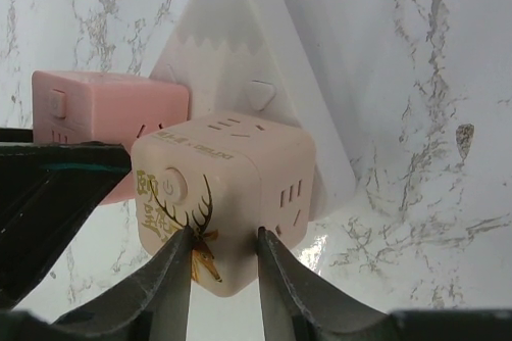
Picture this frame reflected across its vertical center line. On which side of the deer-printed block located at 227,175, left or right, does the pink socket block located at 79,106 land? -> Right.
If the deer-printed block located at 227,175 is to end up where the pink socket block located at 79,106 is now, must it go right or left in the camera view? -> Left.
